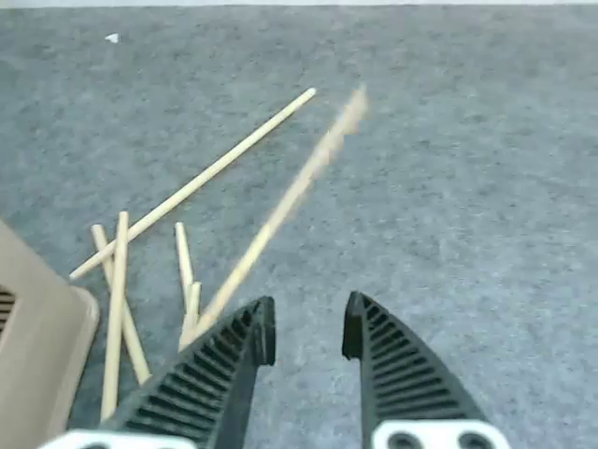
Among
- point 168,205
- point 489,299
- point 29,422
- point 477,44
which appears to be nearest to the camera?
point 29,422

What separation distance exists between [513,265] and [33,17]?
402 mm

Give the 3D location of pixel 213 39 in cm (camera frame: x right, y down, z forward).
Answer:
(-7.4, -14.1, 32.2)

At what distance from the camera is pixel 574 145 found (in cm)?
26.0

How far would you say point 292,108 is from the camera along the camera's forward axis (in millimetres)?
282

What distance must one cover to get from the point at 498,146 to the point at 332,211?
114 mm

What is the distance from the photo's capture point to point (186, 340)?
0.656 feet

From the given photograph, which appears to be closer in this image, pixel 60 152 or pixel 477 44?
pixel 60 152

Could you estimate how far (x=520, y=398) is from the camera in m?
0.184

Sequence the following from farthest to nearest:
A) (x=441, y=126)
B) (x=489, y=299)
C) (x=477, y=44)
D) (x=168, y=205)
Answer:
(x=477, y=44)
(x=441, y=126)
(x=168, y=205)
(x=489, y=299)

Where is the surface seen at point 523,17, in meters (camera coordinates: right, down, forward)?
(0.168, -0.163, 0.331)

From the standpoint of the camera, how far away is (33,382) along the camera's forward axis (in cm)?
16.6

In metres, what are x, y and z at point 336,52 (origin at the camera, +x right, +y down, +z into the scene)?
(0.020, -0.127, 0.312)

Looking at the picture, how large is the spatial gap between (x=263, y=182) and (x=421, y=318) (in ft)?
0.383

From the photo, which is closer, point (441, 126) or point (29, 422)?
point (29, 422)

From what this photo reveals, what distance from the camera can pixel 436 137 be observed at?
0.871 feet

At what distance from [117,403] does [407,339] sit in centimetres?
14.7

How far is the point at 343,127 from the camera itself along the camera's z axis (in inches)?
10.71

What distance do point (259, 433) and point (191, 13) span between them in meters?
0.313

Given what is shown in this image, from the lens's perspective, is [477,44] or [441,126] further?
[477,44]

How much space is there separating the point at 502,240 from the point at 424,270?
47 millimetres

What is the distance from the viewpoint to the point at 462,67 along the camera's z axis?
0.301 m

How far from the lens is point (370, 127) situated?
0.271 meters
